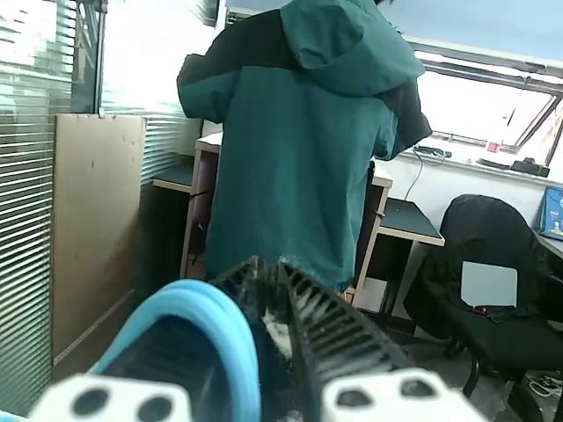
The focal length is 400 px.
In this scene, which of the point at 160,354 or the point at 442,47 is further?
the point at 442,47

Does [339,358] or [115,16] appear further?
[115,16]

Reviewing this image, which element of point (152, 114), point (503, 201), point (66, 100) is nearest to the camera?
point (66, 100)

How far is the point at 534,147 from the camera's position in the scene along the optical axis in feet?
6.571

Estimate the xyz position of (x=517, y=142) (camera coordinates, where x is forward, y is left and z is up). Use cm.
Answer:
(200.2, -114.6, 34.5)

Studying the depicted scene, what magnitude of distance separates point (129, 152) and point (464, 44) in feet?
4.838

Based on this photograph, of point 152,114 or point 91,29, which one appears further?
point 152,114

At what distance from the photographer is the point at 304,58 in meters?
0.715

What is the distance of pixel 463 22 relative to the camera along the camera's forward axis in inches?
68.08

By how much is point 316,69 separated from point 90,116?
0.651 m

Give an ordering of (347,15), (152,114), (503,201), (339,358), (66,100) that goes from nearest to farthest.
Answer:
(339,358), (347,15), (66,100), (152,114), (503,201)

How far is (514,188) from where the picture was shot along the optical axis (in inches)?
77.50

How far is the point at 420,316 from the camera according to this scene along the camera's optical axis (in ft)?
6.135

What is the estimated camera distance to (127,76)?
3.810 ft

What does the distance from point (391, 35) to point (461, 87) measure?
4.749ft

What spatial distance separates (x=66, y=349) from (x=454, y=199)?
5.638 feet

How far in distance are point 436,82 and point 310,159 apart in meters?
1.472

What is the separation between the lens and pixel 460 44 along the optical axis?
1753mm

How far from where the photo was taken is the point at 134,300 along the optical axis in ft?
4.797

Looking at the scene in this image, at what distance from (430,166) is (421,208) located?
0.221 metres

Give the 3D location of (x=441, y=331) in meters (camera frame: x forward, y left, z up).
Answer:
(1.790, -0.681, -0.543)

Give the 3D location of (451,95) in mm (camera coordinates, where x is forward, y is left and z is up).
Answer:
(1990, -809, 580)

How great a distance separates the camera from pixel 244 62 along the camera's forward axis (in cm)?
77.0
